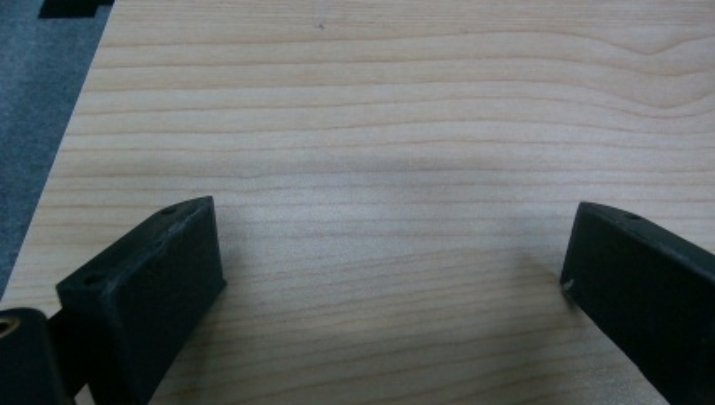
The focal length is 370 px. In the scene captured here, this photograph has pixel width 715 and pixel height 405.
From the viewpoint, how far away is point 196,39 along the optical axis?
0.447ft

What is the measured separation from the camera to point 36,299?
95 millimetres

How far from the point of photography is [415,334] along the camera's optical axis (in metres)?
0.093

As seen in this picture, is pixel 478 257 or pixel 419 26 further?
pixel 419 26

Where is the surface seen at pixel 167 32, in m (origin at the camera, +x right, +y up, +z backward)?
(-0.072, 0.064, -0.138)

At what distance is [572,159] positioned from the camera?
0.114m

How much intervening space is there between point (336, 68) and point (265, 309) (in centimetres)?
8.5

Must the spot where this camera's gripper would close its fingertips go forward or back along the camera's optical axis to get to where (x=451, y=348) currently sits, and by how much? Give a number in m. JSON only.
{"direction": "back", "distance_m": 0.022}

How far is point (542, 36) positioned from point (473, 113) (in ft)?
0.156

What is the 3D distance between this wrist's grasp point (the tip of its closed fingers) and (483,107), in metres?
0.052

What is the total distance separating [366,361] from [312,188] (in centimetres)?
5.0

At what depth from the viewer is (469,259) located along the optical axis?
10.1 cm

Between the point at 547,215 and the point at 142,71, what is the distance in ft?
0.470

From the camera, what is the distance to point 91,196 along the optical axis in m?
0.109

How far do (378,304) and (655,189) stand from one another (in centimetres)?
9.1

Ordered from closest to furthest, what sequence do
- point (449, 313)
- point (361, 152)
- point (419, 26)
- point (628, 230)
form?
point (628, 230) < point (449, 313) < point (361, 152) < point (419, 26)

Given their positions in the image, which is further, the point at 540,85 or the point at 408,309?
the point at 540,85

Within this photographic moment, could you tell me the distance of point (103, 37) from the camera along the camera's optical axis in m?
0.137

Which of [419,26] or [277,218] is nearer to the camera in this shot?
[277,218]

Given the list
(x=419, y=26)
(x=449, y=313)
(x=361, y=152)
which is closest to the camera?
(x=449, y=313)

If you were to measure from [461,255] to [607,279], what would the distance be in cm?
3.5

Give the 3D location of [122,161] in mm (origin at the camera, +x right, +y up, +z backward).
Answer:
(-74, 13, -114)

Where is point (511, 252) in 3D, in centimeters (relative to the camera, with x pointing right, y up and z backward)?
(4.3, -1.4, -10.2)

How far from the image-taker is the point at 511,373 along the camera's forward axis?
0.089 m

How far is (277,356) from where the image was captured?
9.0cm

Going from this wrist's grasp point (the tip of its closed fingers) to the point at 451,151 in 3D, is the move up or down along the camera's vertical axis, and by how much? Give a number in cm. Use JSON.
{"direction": "up", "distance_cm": 2.4}

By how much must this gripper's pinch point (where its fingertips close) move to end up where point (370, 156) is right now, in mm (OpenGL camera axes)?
(-6, 22, -1)
